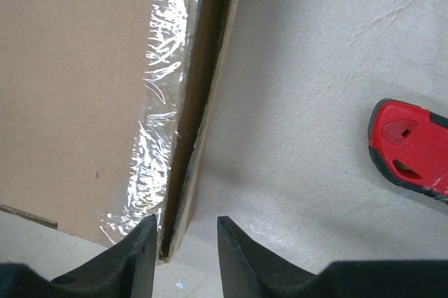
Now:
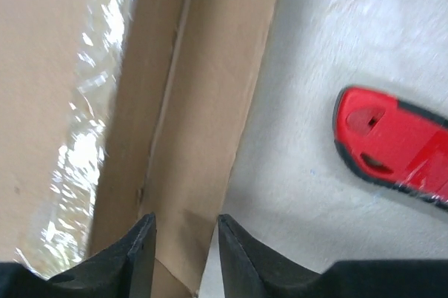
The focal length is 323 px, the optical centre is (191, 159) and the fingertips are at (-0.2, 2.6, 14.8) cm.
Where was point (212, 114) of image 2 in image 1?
[260, 113]
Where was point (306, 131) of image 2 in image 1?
[342, 136]
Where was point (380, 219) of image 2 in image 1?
[405, 217]
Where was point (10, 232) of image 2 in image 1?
[92, 213]
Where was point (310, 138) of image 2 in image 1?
[345, 142]
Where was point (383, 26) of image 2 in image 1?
[420, 44]
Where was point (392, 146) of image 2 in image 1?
[422, 154]
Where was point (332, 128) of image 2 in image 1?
[367, 136]
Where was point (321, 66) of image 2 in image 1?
[360, 78]
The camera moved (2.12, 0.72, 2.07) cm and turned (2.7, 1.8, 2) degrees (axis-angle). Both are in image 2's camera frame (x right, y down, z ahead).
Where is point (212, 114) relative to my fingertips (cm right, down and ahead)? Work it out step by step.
Match in image 1: (260, 113)
Lens distortion: small
With the camera's turn undone = (260, 113) rotated by (-2.7, -1.8, -2) degrees = (248, 126)
Shift in x = 248 − 212 = 36 px
Pixels from centre = 248 − 191 = 57 px
Depth = (focal length × move right − pixels from centre × move ahead) / shift = (323 × 2.12 − 57 × 2.07) / 36 = (684.76 − 117.99) / 36 = 566.77 / 36 = 15.7 cm
Right of the camera = (x − centre x) × depth / focal length = (212 − 191) × 15.7 / 323 = 1.0 cm
Down from the camera = (y − centre y) × depth / focal length = (114 − 159) × 15.7 / 323 = -2.2 cm
Offset = (right, down, depth) − fingertips = (1.0, -2.2, 15.7) − (-0.2, 2.6, 14.8) = (1.2, -4.8, 0.9) cm
Would the fingertips close on that exact spot? no
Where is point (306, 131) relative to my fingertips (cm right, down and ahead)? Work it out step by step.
Match in image 1: (342, 136)
Lens distortion: small
With the camera's turn undone = (342, 136) rotated by (-2.7, -1.8, -2) degrees = (329, 146)
Shift in x = 329 − 306 = 23 px
Pixels from centre = 329 − 191 = 138 px
Depth = (focal length × move right − pixels from centre × move ahead) / shift = (323 × 2.12 − 138 × 2.07) / 23 = (684.76 − 285.66) / 23 = 399.1 / 23 = 17.4 cm
Right of the camera = (x − centre x) × depth / focal length = (306 − 191) × 17.4 / 323 = 6.2 cm
Down from the camera = (y − centre y) × depth / focal length = (131 − 159) × 17.4 / 323 = -1.5 cm
Offset = (right, down, depth) − fingertips = (6.2, -1.5, 17.4) − (-0.2, 2.6, 14.8) = (6.4, -4.1, 2.6) cm
Would the fingertips close on that exact spot? no
